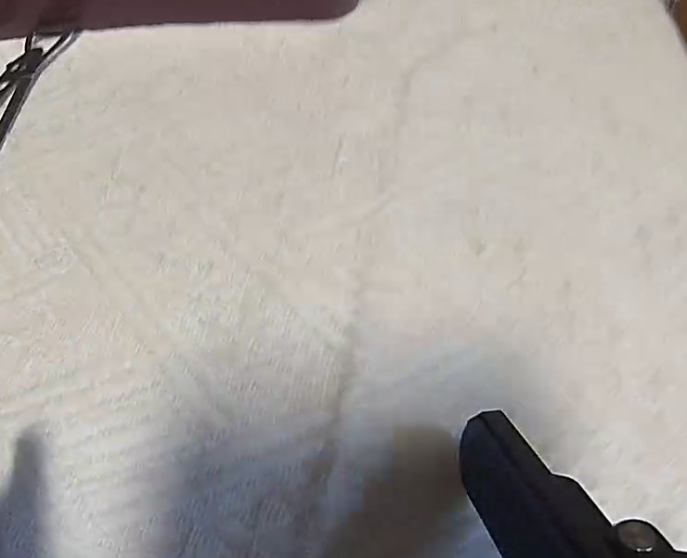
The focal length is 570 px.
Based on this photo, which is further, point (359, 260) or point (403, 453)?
point (359, 260)

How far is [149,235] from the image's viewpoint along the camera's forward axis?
152 mm

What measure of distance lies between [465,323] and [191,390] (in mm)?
68

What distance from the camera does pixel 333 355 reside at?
13.5cm

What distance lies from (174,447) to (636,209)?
14.7 cm

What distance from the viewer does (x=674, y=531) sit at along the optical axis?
11.1 cm

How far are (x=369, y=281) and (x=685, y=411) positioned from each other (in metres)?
0.092

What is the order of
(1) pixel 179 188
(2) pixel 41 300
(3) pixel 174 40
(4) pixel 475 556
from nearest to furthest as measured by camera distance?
(4) pixel 475 556
(2) pixel 41 300
(1) pixel 179 188
(3) pixel 174 40

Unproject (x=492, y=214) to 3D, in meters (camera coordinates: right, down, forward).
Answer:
(0.042, -0.017, 0.157)

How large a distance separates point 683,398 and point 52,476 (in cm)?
15.8

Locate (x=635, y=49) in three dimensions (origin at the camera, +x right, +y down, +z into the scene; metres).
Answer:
(0.127, -0.091, 0.205)

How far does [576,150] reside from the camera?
17.2 centimetres

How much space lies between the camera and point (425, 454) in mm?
122

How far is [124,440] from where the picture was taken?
121mm

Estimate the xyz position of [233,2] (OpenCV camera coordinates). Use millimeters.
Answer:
(-39, -106, 198)

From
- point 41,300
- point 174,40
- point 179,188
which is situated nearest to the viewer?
point 41,300

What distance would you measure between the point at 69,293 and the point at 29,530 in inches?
2.54

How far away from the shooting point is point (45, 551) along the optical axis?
10.5 cm

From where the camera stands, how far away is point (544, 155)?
0.170 m

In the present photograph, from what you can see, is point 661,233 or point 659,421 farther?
point 661,233

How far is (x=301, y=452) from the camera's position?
0.400 feet

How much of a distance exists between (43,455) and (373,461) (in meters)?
0.077

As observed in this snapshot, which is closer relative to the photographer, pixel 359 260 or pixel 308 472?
pixel 308 472
